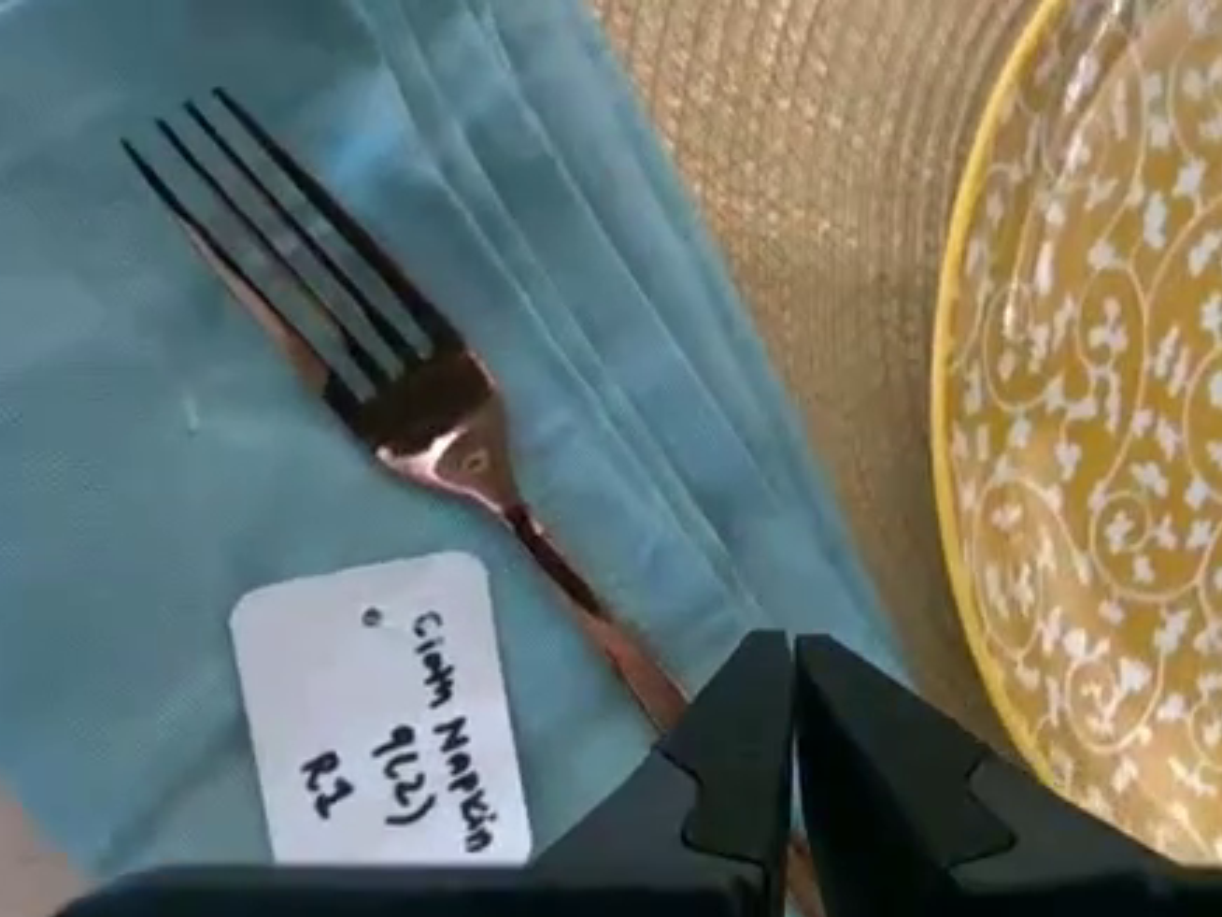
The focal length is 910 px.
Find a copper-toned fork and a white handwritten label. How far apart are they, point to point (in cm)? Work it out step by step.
Copper-toned fork: pixel (430, 424), depth ≈ 13.3 cm
White handwritten label: pixel (368, 660), depth ≈ 13.3 cm
Difference across the image ≈ 3.6 cm
Depth difference = 13.3 − 13.3 = 0.0 cm
Straight-line distance = √(difference across the image² + depth difference²) = √(3.6² + 0.0²) = 3.6 cm
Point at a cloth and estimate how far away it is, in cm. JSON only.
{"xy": [82, 472], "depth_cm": 11.7}
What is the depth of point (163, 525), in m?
0.122
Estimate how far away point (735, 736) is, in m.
0.075
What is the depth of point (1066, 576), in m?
0.181
